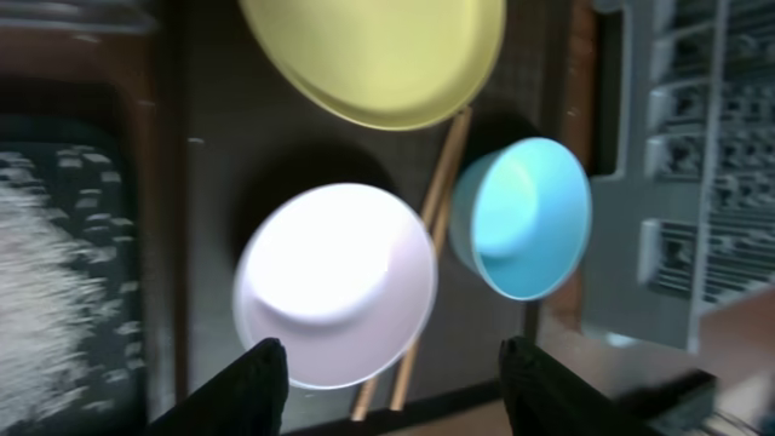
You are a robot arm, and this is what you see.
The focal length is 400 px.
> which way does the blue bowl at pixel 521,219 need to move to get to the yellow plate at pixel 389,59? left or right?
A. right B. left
B
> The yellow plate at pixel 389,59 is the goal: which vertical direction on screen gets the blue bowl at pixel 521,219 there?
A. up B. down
A
